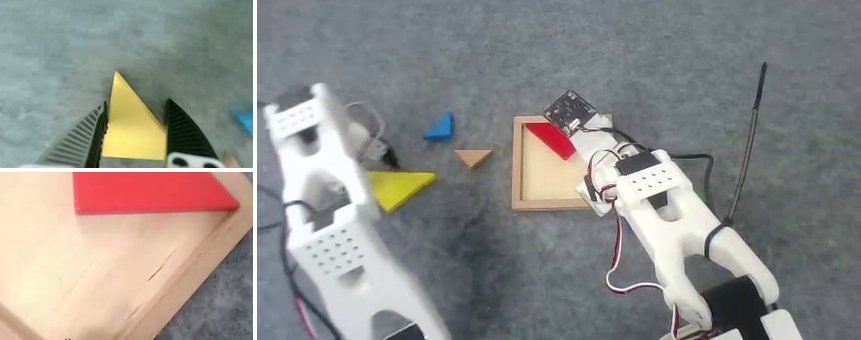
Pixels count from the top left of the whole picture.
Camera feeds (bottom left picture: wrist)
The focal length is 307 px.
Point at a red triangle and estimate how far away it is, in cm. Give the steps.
Pixel: (145, 175)
Edges: (73, 176), (210, 173)
Apparent size = sqrt((210 - 73)^2 + (176 - 173)^2) = 137 px
Real size ≈ 5.6 cm
Depth = focal length * real size / apparent size = 307 * 5.6 / 137 = 12.5 cm
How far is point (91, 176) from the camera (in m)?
0.122
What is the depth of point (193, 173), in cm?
12.7
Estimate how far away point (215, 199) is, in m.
0.129
